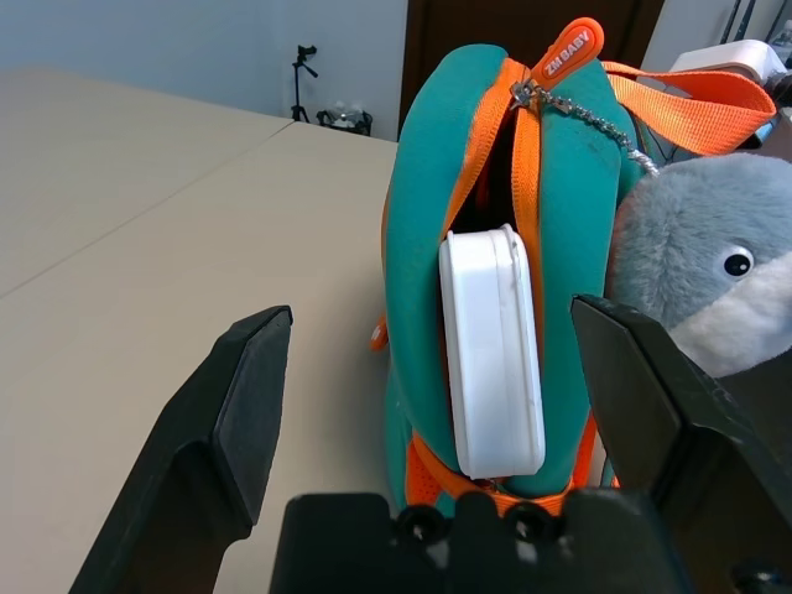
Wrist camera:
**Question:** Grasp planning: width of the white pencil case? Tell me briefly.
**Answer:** Somewhere near 1.1 in.

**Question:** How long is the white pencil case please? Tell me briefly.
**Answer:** I'd put the white pencil case at 3.3 in.

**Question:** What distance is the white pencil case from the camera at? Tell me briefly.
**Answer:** 6.2 in from the camera.

